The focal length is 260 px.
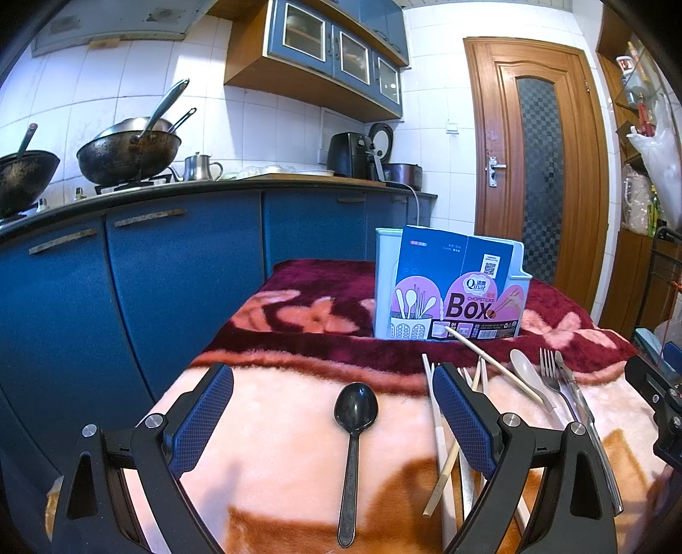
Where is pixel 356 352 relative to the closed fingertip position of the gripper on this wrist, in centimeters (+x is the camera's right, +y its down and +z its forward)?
(2.1, 2.3, 11.6)

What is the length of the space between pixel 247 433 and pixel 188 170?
0.96m

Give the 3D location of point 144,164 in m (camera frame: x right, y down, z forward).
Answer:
(-0.471, -0.313, 0.465)

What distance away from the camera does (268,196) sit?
0.62 m

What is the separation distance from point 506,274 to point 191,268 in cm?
55.8

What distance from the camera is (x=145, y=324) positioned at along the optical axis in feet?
1.44

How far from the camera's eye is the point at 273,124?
1.09 meters

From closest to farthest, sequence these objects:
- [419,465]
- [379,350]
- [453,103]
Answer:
[419,465] → [379,350] → [453,103]

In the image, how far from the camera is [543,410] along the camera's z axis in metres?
0.14

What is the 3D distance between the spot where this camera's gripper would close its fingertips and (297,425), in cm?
6.9

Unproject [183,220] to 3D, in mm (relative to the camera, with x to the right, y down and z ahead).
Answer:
(-311, -146, 464)

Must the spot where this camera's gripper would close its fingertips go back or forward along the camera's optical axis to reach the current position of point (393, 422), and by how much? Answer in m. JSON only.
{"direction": "forward", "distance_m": 0.031}

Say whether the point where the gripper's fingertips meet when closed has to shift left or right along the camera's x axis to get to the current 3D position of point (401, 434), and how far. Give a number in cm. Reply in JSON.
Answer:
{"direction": "right", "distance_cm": 4.4}

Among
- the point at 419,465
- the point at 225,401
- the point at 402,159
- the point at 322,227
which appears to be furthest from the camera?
the point at 402,159

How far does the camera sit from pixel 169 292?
473mm

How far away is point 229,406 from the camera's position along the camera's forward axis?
17.4 centimetres

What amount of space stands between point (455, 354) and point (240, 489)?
216mm

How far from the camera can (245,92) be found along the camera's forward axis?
909 millimetres

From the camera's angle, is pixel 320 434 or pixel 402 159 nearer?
pixel 320 434

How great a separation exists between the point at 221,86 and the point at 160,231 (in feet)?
2.90

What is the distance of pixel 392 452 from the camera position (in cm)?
13.8

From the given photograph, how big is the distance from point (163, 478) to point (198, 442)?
30 millimetres

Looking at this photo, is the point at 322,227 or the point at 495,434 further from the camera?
the point at 322,227

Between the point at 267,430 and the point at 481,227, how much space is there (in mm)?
1568

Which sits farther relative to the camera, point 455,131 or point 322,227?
point 455,131

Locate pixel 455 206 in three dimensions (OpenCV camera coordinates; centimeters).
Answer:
(73.7, -52.4, 143.4)

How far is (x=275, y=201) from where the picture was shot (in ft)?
2.10
